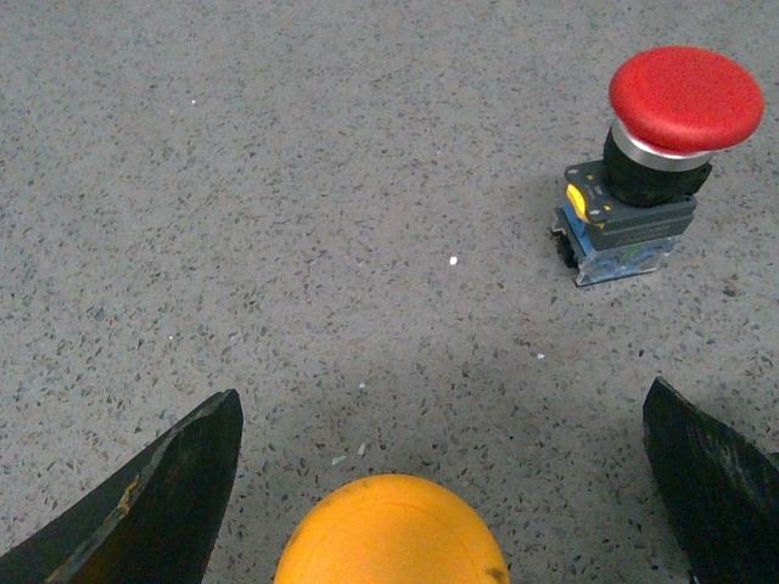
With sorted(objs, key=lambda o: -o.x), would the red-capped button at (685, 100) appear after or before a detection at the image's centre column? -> before
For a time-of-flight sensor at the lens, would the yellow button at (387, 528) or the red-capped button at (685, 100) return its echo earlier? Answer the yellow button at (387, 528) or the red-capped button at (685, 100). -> the yellow button
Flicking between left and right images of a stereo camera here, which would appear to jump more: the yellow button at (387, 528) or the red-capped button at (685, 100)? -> the yellow button
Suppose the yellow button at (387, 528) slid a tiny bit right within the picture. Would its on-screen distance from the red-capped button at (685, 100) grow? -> no
